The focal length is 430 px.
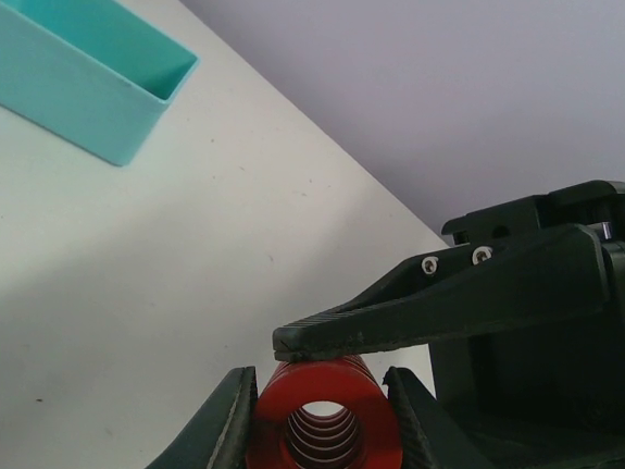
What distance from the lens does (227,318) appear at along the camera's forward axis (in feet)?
0.959

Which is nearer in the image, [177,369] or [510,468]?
[510,468]

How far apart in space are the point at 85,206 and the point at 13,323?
0.096 meters

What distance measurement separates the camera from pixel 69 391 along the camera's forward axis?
0.662 ft

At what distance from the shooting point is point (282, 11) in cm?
64.2

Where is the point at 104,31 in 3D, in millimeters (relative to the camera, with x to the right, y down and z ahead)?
(-170, -166, 352)

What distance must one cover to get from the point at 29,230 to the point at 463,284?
0.808ft

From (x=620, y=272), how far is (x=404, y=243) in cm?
46.6

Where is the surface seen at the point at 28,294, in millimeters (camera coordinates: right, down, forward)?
(-146, 31, 220)

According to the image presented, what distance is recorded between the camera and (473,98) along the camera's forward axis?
0.610 meters

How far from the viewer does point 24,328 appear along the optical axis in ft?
0.683

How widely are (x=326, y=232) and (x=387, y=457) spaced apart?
15.75 inches

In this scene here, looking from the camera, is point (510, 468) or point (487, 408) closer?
point (510, 468)

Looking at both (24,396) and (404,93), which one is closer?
(24,396)

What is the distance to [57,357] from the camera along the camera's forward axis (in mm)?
209

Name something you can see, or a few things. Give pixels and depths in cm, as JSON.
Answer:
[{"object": "large red coil spring", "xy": [323, 441], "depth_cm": 9.3}]

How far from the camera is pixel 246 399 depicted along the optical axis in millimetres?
78

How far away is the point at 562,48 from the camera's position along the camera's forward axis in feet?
1.818
